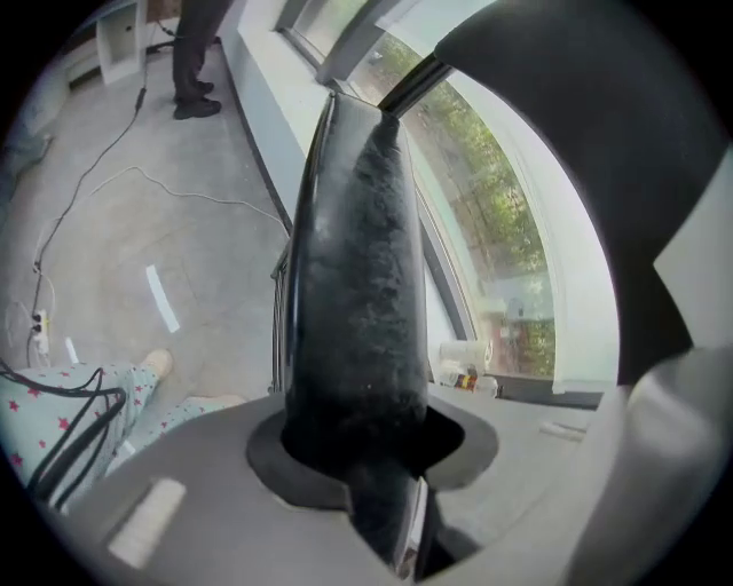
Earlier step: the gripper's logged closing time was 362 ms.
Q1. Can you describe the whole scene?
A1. A fisheye view shows a tall, glossy black object in the middle, with dark and gray parts around it. Windows with greenery outside run along one side of the room. On the other side is a gray floor with cables, someone in star-patterned clothing and the legs of a person in dark trousers.

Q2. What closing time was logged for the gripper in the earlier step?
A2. The logged closing time was 362 ms.

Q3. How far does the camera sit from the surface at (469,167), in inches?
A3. About 17.7 inches.

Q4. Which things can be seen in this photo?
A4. A tall glossy black object, a gray surface, windows, cables, a power strip, star-patterned fabric, a clear bottle and the legs of a standing person are in view.

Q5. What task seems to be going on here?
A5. Unclear, perhaps handling or inspecting something

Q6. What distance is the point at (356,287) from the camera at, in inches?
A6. I'd estimate 2.6 inches.

